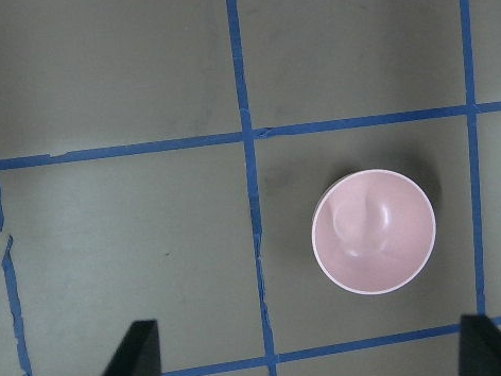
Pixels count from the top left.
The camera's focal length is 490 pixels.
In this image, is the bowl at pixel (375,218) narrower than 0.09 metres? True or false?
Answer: false
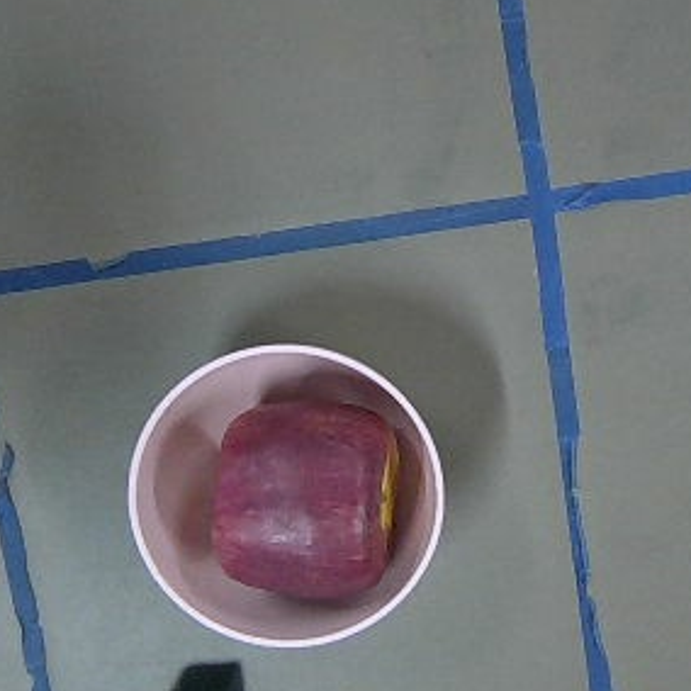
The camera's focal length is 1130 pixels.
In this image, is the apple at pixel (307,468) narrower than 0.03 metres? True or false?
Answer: false
